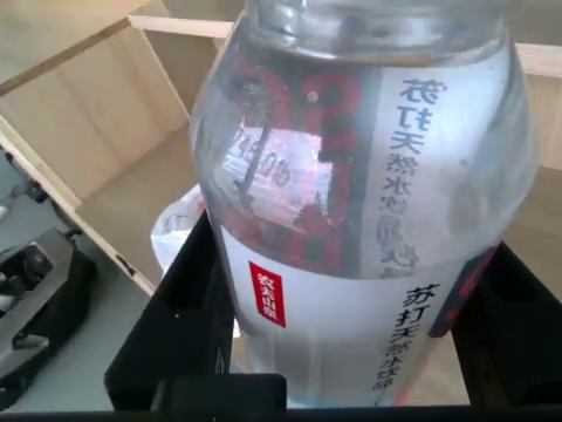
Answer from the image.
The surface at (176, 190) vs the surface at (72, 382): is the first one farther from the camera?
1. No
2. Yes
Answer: 1
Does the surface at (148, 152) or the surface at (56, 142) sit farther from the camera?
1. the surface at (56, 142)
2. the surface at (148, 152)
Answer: 2
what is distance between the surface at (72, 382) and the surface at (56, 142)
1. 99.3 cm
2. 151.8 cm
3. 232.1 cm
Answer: 1
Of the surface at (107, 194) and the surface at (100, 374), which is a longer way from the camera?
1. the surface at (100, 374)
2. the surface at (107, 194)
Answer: 1
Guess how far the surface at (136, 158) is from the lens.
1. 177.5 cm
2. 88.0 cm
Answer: 2
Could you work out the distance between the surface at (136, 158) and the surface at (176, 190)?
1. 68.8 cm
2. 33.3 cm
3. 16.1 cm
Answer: 3
